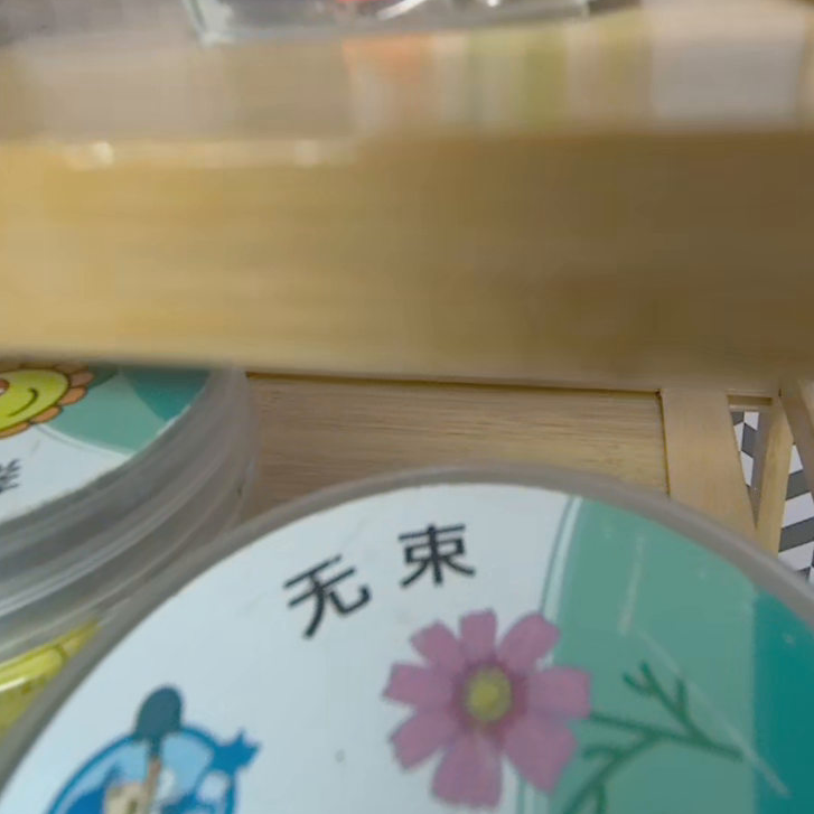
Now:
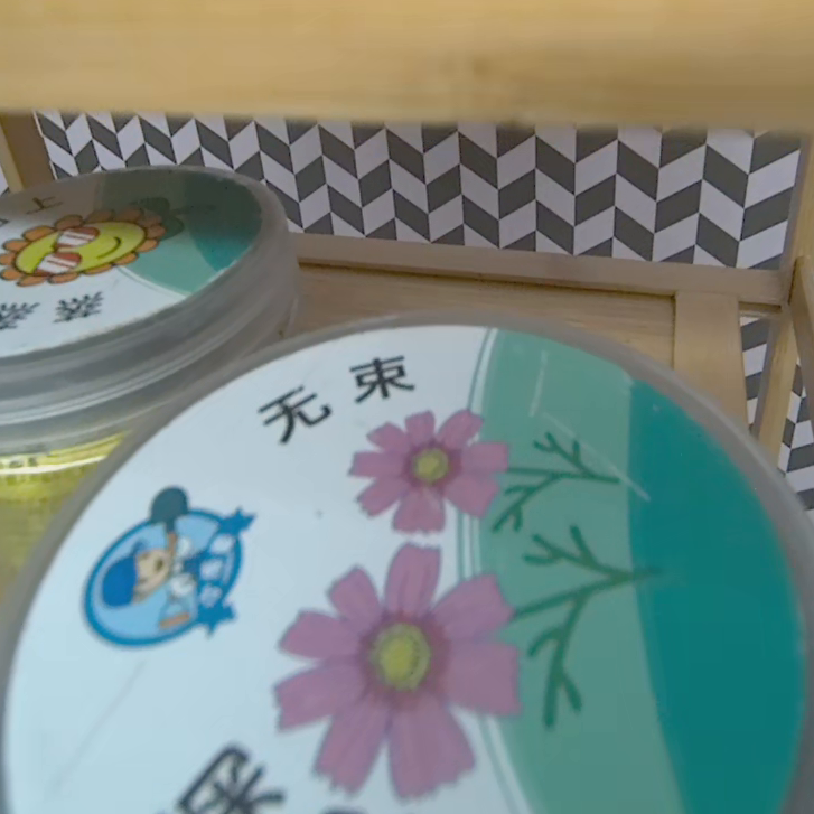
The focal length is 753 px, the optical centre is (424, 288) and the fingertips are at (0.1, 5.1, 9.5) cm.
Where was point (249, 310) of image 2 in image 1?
[203, 470]
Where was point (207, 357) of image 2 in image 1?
[154, 535]
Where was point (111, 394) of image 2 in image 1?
[30, 596]
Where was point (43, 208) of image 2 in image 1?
out of view
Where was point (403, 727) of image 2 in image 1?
out of view
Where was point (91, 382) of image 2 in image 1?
[3, 583]
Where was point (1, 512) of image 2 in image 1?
out of view
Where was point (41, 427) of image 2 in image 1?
out of view
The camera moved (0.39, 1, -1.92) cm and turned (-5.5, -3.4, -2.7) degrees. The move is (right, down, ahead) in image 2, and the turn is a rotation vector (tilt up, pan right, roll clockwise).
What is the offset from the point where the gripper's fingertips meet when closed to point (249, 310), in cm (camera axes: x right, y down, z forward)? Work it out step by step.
Same point in image 1: (203, 470)
Lens distortion: small, but non-square pixels can throw off triangulation
Depth by eye ≈ 14.6 cm
Right of the camera = (x - centre x) × depth / focal length = (249 - 424) × 14.6 / 753 = -3.4 cm
Down from the camera = (y - centre y) × depth / focal length = (310 - 288) × 14.6 / 753 = 0.4 cm
Offset = (right, down, depth) - fingertips = (-3.4, 0.4, 14.6) - (0.1, 5.1, 9.5) = (-3.5, -4.7, 5.1) cm
If I closed now, would that point be between the fingertips? no
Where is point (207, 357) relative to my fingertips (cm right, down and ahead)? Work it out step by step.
Same point in image 1: (154, 535)
Lens distortion: small, but non-square pixels can throw off triangulation
Depth by eye ≈ 13.8 cm
Right of the camera = (x - centre x) × depth / focal length = (207 - 424) × 13.8 / 753 = -4.0 cm
Down from the camera = (y - centre y) × depth / focal length = (357 - 288) × 13.8 / 753 = 1.3 cm
Offset = (right, down, depth) - fingertips = (-4.0, 1.3, 13.8) - (0.1, 5.1, 9.5) = (-4.1, -3.8, 4.3) cm
If I closed now, would that point be between the fingertips? no
